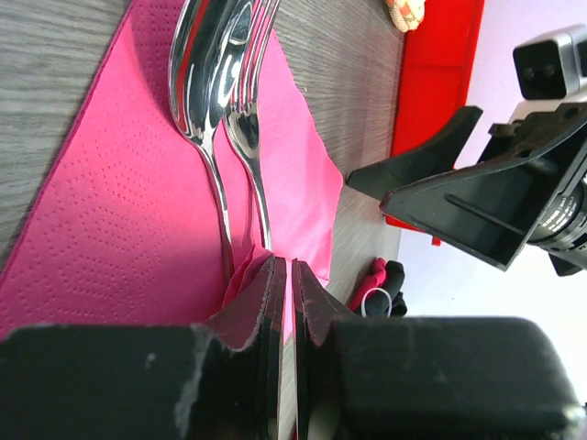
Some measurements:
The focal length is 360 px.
For a person standing where the camera is and facing the same way, which hand, left or right, is farther from the napkin at [119, 243]?
right
If your eyes travel up the frame, which of the utensil at [213, 31] or the fork at [241, 118] is the final one they meet?
the utensil
Relative to the napkin at [119, 243], is steering to the left a move away from or toward it?
toward
